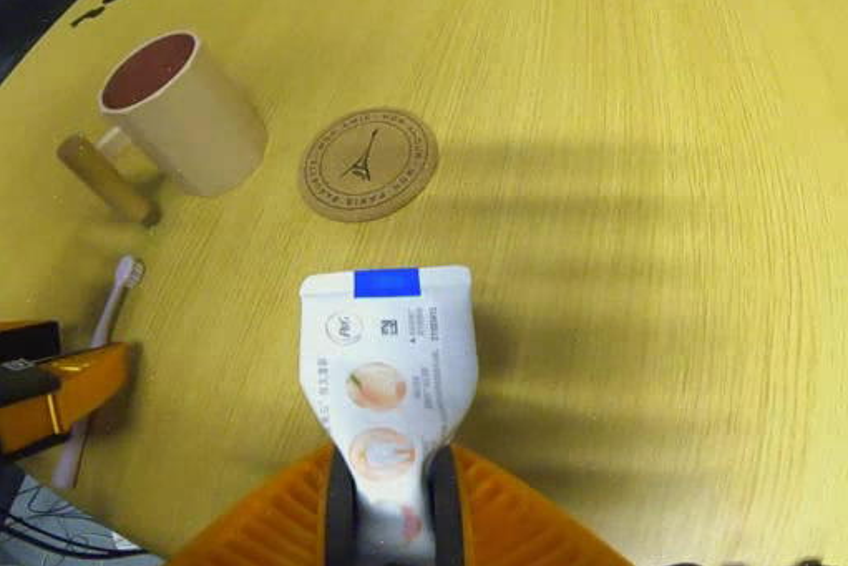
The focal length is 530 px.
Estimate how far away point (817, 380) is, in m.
0.175
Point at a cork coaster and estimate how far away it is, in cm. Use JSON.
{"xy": [365, 170], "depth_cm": 33.6}
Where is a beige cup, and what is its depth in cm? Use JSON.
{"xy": [175, 107], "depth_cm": 30.2}
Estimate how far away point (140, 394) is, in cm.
30.0
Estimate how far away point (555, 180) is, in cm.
28.8
